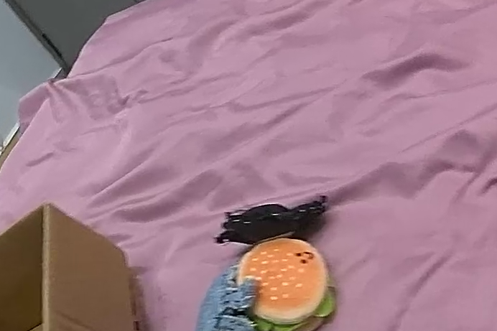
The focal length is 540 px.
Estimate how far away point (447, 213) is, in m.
0.277
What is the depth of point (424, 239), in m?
0.277
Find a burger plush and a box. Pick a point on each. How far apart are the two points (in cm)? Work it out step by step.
Burger plush: at (289, 271), depth ≈ 28.3 cm
Box: at (49, 288), depth ≈ 28.2 cm
Gap across the image ≈ 12.9 cm
Depth gap = 28.3 − 28.2 = 0.1 cm
Straight-line distance = √(gap across the image² + depth gap²) = √(12.9² + 0.1²) = 12.9 cm
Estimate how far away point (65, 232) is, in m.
0.323
